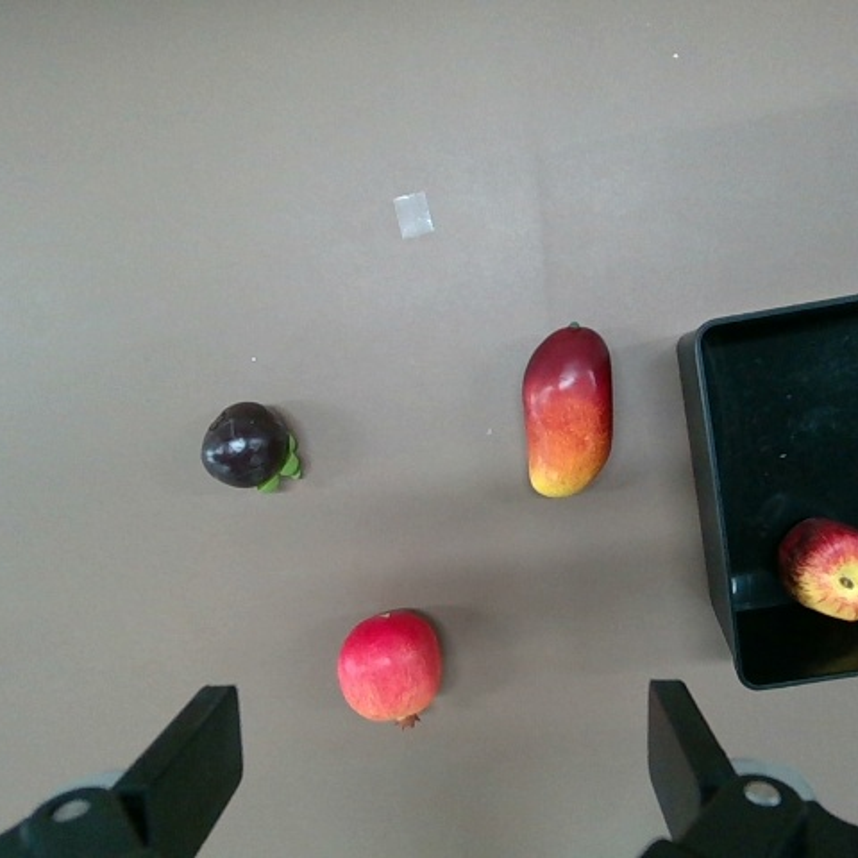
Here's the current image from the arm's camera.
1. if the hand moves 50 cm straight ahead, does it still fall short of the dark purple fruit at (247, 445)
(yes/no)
No.
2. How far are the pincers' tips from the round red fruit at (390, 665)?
34.9 cm.
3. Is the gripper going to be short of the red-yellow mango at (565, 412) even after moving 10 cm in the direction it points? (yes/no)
Yes.
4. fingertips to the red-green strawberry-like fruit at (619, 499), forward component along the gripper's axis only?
Not in frame.
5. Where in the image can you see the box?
(714, 483)
